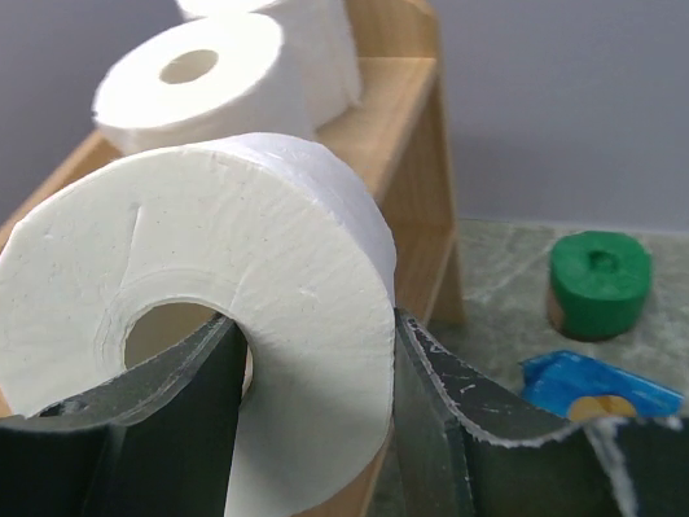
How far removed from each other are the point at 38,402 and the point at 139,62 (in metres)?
0.222

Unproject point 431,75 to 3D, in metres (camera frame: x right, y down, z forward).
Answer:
(0.070, -0.147, 0.406)

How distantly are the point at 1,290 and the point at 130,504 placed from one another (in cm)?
8.7

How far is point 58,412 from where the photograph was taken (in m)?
0.071

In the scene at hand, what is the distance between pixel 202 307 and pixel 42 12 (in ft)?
1.475

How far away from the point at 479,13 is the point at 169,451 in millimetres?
627

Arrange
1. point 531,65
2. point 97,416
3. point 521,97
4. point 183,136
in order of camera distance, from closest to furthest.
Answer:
point 97,416 < point 183,136 < point 531,65 < point 521,97

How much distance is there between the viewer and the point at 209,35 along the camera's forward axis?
29.2 centimetres

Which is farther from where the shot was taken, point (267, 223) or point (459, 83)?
point (459, 83)

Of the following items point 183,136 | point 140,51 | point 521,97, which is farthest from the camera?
point 521,97

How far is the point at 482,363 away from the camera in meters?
0.695

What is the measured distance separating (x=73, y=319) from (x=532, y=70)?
0.632 m

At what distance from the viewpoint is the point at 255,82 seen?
9.90 inches

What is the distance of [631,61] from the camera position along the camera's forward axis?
1.900 feet

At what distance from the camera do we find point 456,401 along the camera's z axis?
80 mm

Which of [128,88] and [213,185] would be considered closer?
[213,185]

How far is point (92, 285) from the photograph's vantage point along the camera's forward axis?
0.411ft

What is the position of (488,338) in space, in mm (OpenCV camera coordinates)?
(203, 113, 714)

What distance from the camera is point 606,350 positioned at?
66.6 centimetres

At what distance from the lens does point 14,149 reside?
0.434m

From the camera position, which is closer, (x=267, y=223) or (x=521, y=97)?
(x=267, y=223)

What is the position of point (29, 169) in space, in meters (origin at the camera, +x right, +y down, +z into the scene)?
(-0.282, -0.080, 0.447)

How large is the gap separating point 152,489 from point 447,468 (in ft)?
0.138
